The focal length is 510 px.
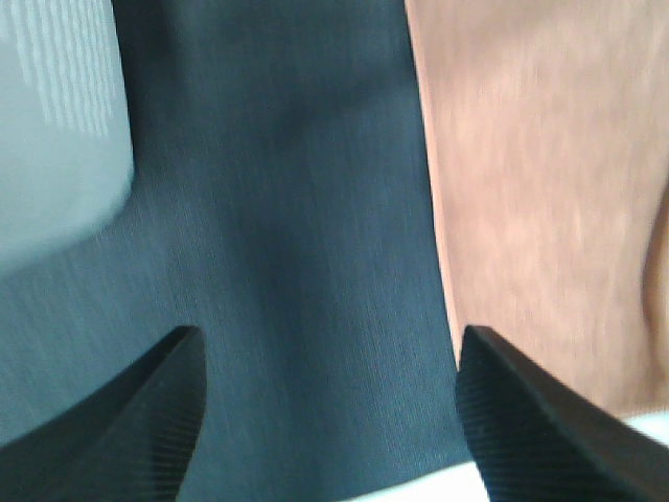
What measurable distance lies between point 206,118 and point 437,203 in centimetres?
13.7

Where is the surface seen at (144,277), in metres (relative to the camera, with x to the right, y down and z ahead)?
(-0.102, 0.027, 0.283)

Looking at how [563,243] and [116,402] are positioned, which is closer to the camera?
[116,402]

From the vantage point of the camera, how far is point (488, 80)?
0.957 ft

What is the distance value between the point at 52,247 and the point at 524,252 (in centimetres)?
26.2

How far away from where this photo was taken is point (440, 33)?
11.26 inches

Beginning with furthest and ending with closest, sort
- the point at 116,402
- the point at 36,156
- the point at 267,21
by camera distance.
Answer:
the point at 267,21
the point at 36,156
the point at 116,402

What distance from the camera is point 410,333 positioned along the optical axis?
0.302m

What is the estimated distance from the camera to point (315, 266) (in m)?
0.293

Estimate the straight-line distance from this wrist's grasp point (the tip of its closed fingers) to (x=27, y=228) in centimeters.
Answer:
10.9

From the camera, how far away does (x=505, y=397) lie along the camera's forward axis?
0.095 m

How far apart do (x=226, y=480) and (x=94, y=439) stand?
0.838ft

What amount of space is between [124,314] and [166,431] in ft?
0.680

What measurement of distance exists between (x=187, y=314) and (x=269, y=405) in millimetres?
70

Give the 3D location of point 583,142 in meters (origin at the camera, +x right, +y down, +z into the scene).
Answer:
(0.145, -0.049, 0.301)

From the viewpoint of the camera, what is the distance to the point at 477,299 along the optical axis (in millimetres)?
304

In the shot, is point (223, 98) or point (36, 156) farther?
point (223, 98)

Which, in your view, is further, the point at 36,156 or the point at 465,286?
the point at 465,286

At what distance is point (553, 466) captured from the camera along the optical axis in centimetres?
7.7

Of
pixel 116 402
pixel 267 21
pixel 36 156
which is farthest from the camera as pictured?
pixel 267 21

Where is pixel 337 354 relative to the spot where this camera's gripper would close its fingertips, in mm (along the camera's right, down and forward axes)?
(3, 41, 178)

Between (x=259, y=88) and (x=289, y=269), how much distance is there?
0.330 feet

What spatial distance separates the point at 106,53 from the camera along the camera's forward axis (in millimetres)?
238

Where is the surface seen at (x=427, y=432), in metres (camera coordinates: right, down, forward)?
(0.056, 0.122, 0.309)

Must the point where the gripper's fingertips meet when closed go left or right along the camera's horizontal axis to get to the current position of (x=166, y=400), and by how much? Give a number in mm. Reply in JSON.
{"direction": "left", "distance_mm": 30}

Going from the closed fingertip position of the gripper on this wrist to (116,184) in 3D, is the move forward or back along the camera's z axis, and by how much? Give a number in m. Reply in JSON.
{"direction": "forward", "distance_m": 0.128}

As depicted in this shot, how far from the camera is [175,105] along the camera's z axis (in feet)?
0.903
